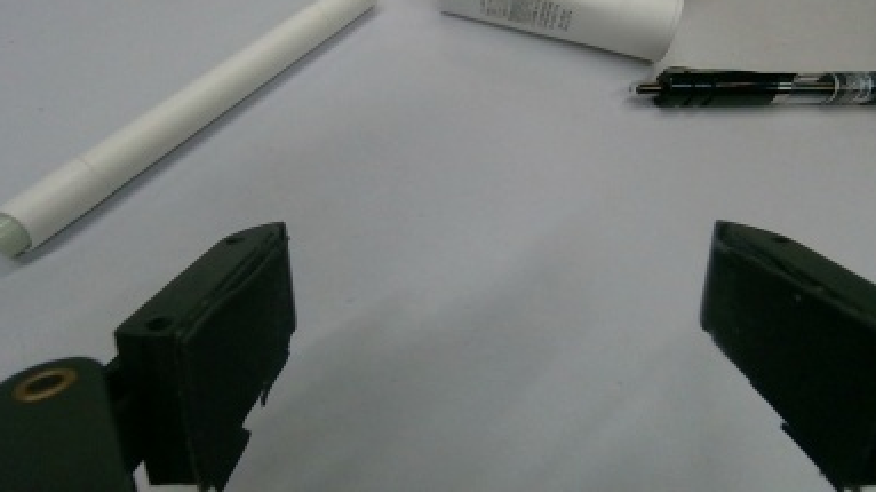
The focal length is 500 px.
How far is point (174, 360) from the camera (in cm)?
6.0
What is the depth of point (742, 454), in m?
0.121
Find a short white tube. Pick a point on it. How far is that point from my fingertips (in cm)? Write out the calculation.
Where the fingertips would meet: at (486, 250), depth ≈ 11.4 cm
Short white tube: at (44, 209), depth ≈ 12.7 cm
Ahead = object depth - fingertip depth = 12.7 - 11.4 = 1.3 cm
Right of the fingertips ≈ -11.3 cm
Down from the fingertips ≈ -1.0 cm
Total distance = sqrt(ahead^2 + right^2 + down^2) = sqrt(1.3^2 + (-11.3)^2 + (-1.0)^2) = 11.4 cm
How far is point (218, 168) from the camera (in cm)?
15.3
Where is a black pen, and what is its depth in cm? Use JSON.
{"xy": [685, 85], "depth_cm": 17.7}
